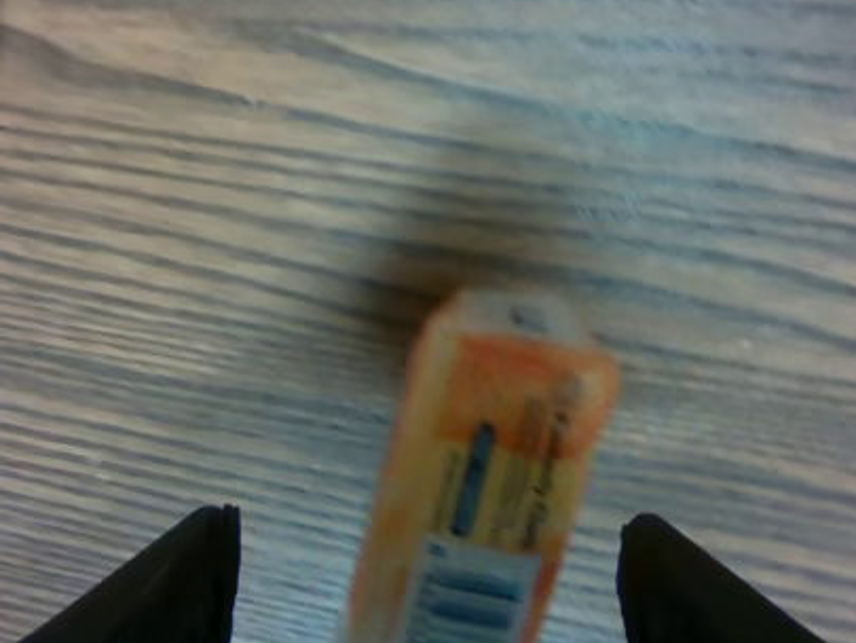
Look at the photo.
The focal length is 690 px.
[request] Check whether the end effector's approach axis comes within 1.2 cm of the orange packet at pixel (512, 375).
1) Yes 2) No
[reply] 2) No
